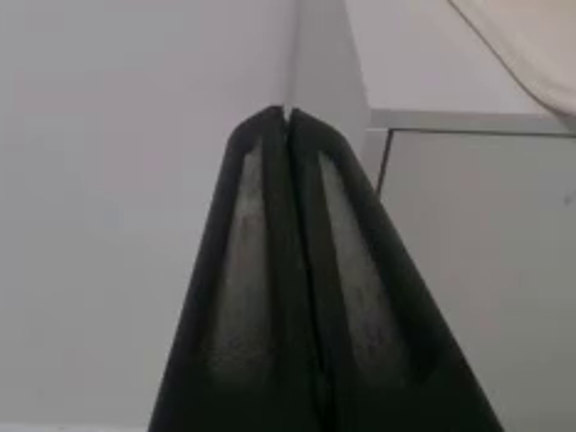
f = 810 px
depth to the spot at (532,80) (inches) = 11.5
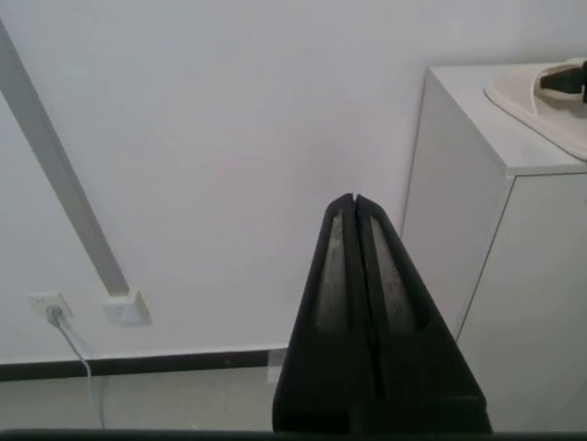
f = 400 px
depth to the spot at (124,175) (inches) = 23.2
